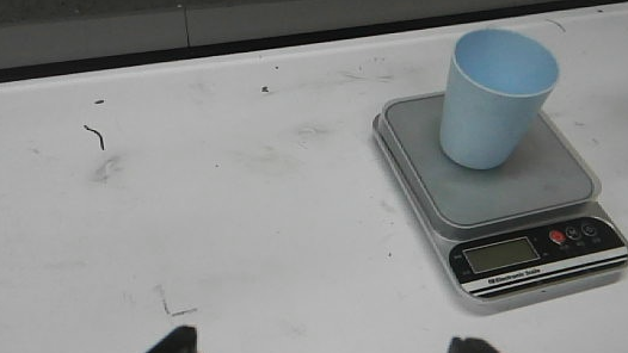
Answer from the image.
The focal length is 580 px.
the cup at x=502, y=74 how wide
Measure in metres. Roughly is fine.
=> 0.06 metres
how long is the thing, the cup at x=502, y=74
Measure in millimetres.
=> 101 millimetres
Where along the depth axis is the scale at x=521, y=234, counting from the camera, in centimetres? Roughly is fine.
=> 44 centimetres
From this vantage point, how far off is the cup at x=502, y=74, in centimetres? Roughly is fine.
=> 45 centimetres
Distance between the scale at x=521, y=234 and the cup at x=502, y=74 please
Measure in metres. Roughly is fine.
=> 0.12 metres
